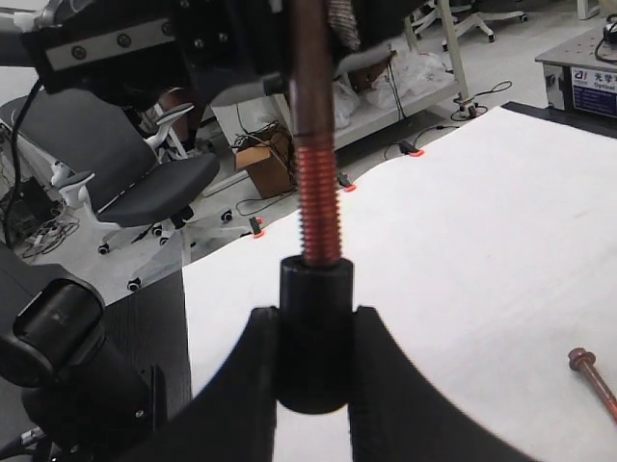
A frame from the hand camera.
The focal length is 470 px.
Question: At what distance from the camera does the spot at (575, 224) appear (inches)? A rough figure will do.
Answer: approx. 20 in

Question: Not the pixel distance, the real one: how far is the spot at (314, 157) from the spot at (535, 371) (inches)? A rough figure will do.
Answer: approx. 14 in

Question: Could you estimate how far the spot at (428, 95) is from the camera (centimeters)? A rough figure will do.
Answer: approx. 247 cm

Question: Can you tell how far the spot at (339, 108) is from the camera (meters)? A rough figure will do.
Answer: approx. 2.54 m

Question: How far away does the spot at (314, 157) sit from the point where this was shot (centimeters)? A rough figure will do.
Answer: approx. 11 cm

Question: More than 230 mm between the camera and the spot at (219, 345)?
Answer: yes

